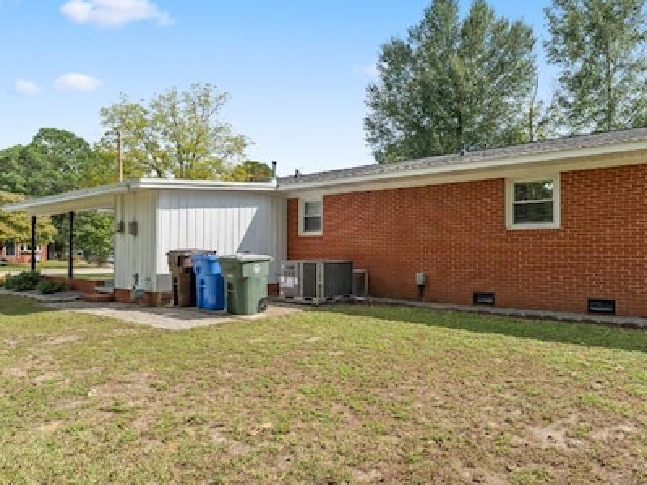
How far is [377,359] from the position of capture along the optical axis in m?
5.57

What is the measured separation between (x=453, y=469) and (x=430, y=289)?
7849 millimetres

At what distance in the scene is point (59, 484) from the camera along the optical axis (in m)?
2.90

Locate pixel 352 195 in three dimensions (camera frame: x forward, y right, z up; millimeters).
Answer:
(12176, 774, 1147)

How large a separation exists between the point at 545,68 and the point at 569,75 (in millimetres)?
2902

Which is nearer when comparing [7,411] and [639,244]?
[7,411]

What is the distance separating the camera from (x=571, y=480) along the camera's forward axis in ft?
8.59

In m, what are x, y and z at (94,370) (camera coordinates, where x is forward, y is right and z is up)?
(5.53, -2.46, -1.41)

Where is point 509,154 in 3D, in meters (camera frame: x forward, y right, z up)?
(8.83, 3.48, 1.62)

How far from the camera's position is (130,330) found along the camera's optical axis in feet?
26.5

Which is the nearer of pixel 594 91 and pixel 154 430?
pixel 154 430

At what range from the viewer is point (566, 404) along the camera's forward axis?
3.81m

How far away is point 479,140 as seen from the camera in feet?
94.9

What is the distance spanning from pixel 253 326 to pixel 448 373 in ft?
13.1

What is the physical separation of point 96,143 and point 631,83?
2969cm

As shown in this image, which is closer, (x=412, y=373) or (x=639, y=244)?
(x=412, y=373)

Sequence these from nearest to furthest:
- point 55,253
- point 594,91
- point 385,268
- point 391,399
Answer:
point 391,399, point 385,268, point 594,91, point 55,253

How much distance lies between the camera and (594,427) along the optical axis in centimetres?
333

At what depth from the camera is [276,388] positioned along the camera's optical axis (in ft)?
15.2

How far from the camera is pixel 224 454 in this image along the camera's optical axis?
322 cm

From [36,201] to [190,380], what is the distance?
1296 cm

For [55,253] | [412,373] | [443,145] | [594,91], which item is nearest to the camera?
[412,373]

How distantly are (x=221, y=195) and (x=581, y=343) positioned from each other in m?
9.07
